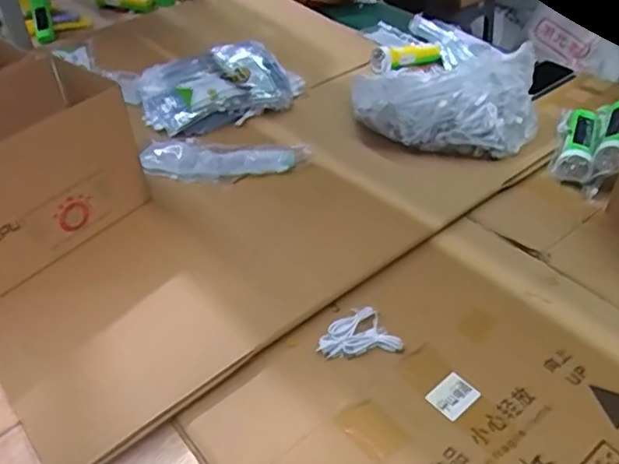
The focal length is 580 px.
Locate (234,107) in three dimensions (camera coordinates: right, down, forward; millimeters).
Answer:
(-140, -235, 1097)

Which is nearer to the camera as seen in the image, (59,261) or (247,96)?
(59,261)

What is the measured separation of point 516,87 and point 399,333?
1.823 feet

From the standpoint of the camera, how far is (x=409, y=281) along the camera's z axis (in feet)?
2.50

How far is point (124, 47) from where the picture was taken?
1459 mm

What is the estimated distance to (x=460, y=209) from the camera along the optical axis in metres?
0.89

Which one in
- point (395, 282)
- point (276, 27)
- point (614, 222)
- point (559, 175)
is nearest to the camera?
point (395, 282)

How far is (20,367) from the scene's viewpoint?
2.677 feet

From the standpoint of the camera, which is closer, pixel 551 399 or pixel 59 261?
pixel 551 399

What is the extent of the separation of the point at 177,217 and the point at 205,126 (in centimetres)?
21.7

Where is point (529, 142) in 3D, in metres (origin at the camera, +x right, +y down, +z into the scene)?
(0.384, -0.157, 1.020)

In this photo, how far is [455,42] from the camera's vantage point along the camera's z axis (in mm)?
1378

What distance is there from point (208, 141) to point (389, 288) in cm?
47.4

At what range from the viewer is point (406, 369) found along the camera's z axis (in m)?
0.67

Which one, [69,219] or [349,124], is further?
[349,124]

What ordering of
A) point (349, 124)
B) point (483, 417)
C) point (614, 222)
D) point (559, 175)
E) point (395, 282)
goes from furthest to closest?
point (349, 124) > point (559, 175) > point (614, 222) > point (395, 282) > point (483, 417)

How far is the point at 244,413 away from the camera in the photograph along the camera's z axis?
63.7 centimetres

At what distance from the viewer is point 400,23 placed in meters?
1.71

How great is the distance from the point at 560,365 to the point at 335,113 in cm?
62.9

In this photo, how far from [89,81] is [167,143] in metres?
0.25

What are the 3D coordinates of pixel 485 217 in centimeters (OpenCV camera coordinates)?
(26.5, -2.2, 88.0)

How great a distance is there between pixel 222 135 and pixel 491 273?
1.784ft

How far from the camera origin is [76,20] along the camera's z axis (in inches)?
60.02
